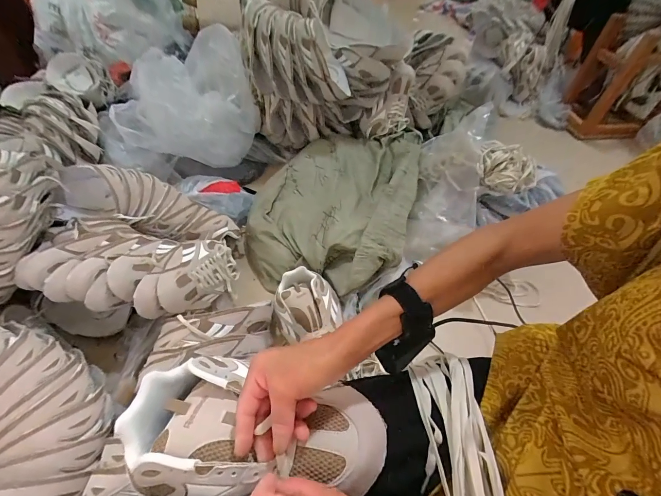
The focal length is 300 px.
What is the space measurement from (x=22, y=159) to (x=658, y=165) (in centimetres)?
99.7

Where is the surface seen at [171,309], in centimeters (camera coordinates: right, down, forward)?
(-33.6, 12.9, 63.1)

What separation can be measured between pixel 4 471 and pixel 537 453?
2.207 feet

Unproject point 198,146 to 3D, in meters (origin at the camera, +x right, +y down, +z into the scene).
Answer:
(-0.420, -0.323, 0.947)

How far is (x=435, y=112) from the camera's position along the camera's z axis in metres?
1.187

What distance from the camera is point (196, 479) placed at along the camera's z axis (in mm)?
245

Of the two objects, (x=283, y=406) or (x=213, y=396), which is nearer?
(x=283, y=406)

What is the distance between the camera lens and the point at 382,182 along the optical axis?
953 mm

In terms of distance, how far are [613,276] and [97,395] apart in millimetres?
737

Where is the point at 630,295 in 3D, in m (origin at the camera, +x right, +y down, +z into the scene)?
(0.200, 0.032, 0.199)

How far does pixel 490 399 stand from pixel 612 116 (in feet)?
5.079

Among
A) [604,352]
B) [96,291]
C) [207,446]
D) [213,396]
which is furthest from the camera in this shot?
[96,291]

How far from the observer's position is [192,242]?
29.74 inches

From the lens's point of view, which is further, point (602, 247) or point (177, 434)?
point (177, 434)

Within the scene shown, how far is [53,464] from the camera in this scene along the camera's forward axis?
1.471 feet

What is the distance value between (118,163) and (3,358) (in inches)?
27.85

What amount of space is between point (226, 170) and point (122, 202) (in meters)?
0.403

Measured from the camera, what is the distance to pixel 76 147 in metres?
0.918

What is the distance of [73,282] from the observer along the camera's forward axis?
59.3 centimetres

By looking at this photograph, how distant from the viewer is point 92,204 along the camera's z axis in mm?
786

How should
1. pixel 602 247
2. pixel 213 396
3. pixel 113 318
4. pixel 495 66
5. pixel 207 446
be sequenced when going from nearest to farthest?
pixel 602 247
pixel 207 446
pixel 213 396
pixel 113 318
pixel 495 66

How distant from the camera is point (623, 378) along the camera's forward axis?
0.196 m

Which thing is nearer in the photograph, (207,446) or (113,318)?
(207,446)
